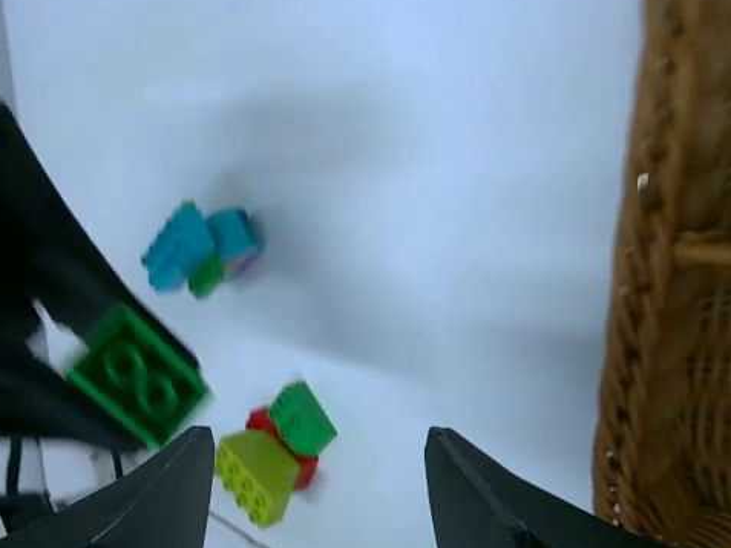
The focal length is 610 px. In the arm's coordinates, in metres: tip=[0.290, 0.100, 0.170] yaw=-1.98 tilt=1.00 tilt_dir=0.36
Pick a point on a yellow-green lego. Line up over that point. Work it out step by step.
Yellow-green lego: pixel (255, 467)
Where the gripper would land: (619, 342)
Gap right in the image ≈ -0.216 m
Gap up in the image ≈ -0.112 m
Image right, in the arm's axes = (cos(yaw), sin(yaw)) = (cos(-1.98), sin(-1.98)) = (-0.398, -0.917)
Image up, in the arm's axes = (-sin(yaw), cos(yaw)) = (0.917, -0.398)
Move = gap right × image right + gap up × image up = -0.216 × (-0.398, -0.917) + (-0.112) × (0.917, -0.398) = (-0.017, 0.243) m
Target = tip + move = (0.290, 0.100) + (-0.017, 0.243) = (0.273, 0.343) m
Distance to move = √((-0.017)² + 0.243²) = 0.244 m
Lined up already (within 0.02 m)? 0.244 ≥ 0.02, so no
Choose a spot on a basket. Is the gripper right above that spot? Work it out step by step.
Basket: pixel (702, 447)
Where the gripper would land: (619, 342)
Gap right in the image ≈ 0.041 m
Gap up in the image ≈ -0.037 m
Image right, in the arm's axes = (cos(yaw), sin(yaw)) = (cos(-1.98), sin(-1.98)) = (-0.398, -0.917)
Image up, in the arm's axes = (-sin(yaw), cos(yaw)) = (0.917, -0.398)
Move = gap right × image right + gap up × image up = 0.041 × (-0.398, -0.917) + (-0.037) × (0.917, -0.398) = (-0.050, -0.023) m
Target = tip + move = (0.290, 0.100) + (-0.050, -0.023) = (0.240, 0.077) m
Distance to move = √((-0.050)² + (-0.023)²) = 0.055 m
Lined up (within 0.02 m)? 0.055 ≥ 0.02, so no
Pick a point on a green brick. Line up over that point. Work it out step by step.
Green brick: pixel (129, 368)
Where the gripper would land: (619, 342)
Gap right in the image ≈ -0.104 m
Gap up in the image ≈ -0.001 m
Image right, in the arm's axes = (cos(yaw), sin(yaw)) = (cos(-1.98), sin(-1.98)) = (-0.398, -0.917)
Image up, in the arm's axes = (-sin(yaw), cos(yaw)) = (0.917, -0.398)
Move = gap right × image right + gap up × image up = -0.104 × (-0.398, -0.917) + (-0.001) × (0.917, -0.398) = (0.040, 0.096) m
Target = tip + move = (0.290, 0.100) + (0.040, 0.096) = (0.330, 0.196) m
Distance to move = √(0.040² + 0.096²) = 0.104 m
Lined up already (within 0.02 m)? 0.104 ≥ 0.02, so no
